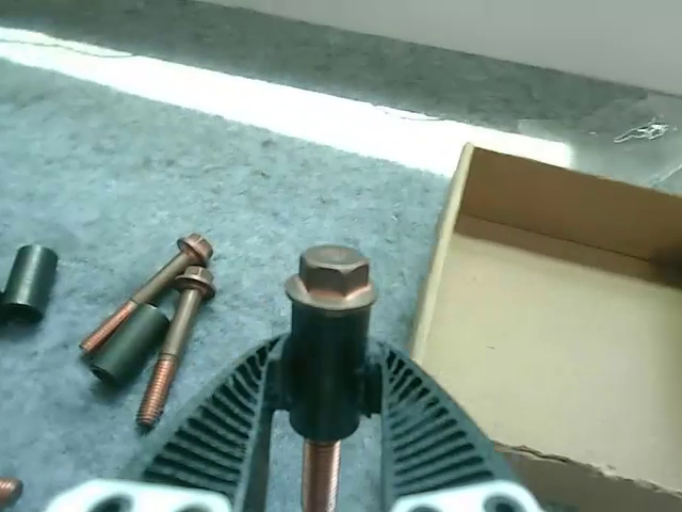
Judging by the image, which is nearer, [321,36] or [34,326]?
[34,326]

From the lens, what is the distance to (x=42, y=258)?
0.760 feet

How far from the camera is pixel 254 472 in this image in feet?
0.278

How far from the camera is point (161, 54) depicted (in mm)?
379

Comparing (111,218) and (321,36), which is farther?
(321,36)

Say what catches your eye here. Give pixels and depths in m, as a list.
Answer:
- copper bolt [331,281]: 0.105 m
- cardboard box [566,208]: 0.268 m
- black sleeve [323,357]: 0.108 m

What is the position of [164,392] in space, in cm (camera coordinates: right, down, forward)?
(-8.0, 5.7, 20.4)

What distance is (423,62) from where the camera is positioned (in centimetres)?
40.5

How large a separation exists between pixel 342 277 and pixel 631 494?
135 mm

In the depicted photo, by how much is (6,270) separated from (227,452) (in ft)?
0.719

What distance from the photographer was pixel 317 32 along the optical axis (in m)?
0.423

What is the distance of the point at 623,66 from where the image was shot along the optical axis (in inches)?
15.88

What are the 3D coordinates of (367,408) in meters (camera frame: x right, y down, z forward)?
(0.003, 0.037, 0.117)

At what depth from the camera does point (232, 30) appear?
0.412 metres

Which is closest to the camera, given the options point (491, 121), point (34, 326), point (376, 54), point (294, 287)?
point (294, 287)

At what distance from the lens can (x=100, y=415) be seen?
0.201 meters

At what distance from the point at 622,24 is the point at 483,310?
28.8cm

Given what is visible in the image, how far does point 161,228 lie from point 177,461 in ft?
0.678
